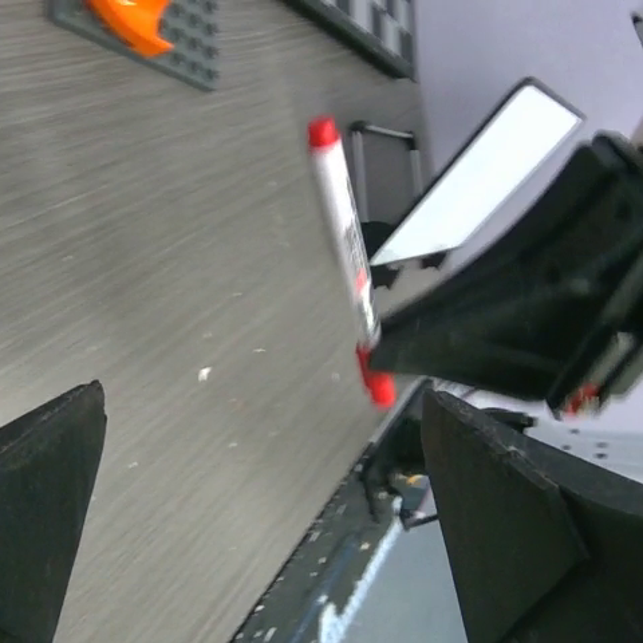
Hey, the gripper's getting a bit close to the red cap at 378,382 — which way should it scoot sideways to back off? Left.
With the red cap at 378,382 as the destination, does the grey studded baseplate at 189,27 travel closer to the camera or farther from the camera? Closer.
On the screen, to get to the grey studded baseplate at 189,27, which vertical direction does the red cap at 378,382 need to take? Up.
Can you tell me which way the gripper should slide sideways to avoid the grey studded baseplate at 189,27? Right.
